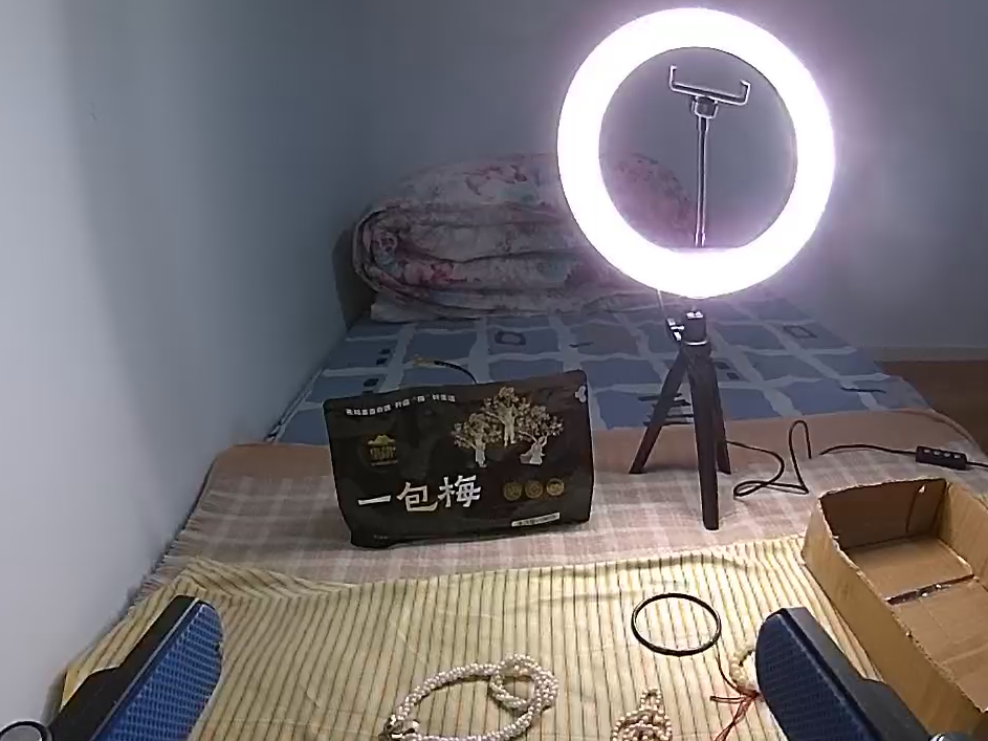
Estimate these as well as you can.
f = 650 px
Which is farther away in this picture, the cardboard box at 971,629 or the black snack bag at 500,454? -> black snack bag
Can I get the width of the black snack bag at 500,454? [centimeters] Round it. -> 14
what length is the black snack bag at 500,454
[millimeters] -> 235
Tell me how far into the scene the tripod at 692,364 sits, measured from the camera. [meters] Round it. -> 0.59
